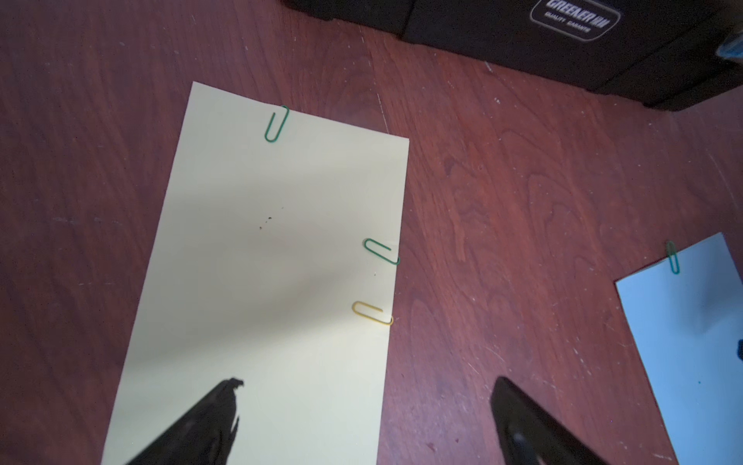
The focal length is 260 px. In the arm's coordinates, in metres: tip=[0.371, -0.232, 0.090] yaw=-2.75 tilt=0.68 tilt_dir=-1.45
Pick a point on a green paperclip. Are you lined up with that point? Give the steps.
Green paperclip: pixel (380, 251)
Going straight down, the gripper lands at: (341, 345)
Error right in the image ≈ 0.026 m
Error up in the image ≈ 0.057 m
Image right, in the arm's axes = (cos(yaw), sin(yaw)) = (cos(-2.75), sin(-2.75)) = (-0.924, -0.382)
Image up, in the arm's axes = (-sin(yaw), cos(yaw)) = (0.382, -0.924)
Move = error right × image right + error up × image up = 0.026 × (-0.924, -0.382) + 0.057 × (0.382, -0.924) = (-0.002, -0.063) m
Goal = tip + move = (0.371, -0.232) + (-0.002, -0.063) = (0.369, -0.295) m
Length of the move = √((-0.002)² + (-0.063)²) = 0.063 m
Lined up (within 0.02 m)? 0.063 ≥ 0.02, so no
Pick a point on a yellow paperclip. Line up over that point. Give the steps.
Yellow paperclip: pixel (372, 313)
Going straight down, the gripper lands at: (341, 345)
Error right in the image ≈ 0.019 m
Error up in the image ≈ 0.018 m
Image right, in the arm's axes = (cos(yaw), sin(yaw)) = (cos(-2.75), sin(-2.75)) = (-0.924, -0.382)
Image up, in the arm's axes = (-sin(yaw), cos(yaw)) = (0.382, -0.924)
Move = error right × image right + error up × image up = 0.019 × (-0.924, -0.382) + 0.018 × (0.382, -0.924) = (-0.011, -0.024) m
Goal = tip + move = (0.371, -0.232) + (-0.011, -0.024) = (0.360, -0.256) m
Length of the move = √((-0.011)² + (-0.024)²) = 0.026 m
Already lined up (within 0.02 m)? 0.026 ≥ 0.02, so no
